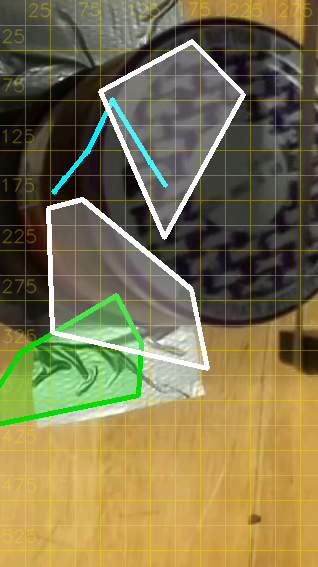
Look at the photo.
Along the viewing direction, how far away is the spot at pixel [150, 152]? I'd say 136 millimetres.
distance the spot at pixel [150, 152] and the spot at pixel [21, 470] Roughly 170 millimetres.
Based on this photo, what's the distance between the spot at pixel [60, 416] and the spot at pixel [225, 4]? I get 181 millimetres.
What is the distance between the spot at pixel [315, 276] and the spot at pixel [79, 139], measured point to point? They're about 60 millimetres apart.
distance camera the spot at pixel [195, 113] It's roughly 139 millimetres from the lens.
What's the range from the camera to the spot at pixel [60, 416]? It's about 270 millimetres away.
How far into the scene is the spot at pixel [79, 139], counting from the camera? Depth: 143 millimetres.
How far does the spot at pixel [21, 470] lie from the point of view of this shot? Depth: 266 millimetres.
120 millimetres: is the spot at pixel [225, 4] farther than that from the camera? Yep
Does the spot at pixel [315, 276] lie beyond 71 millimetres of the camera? Yep
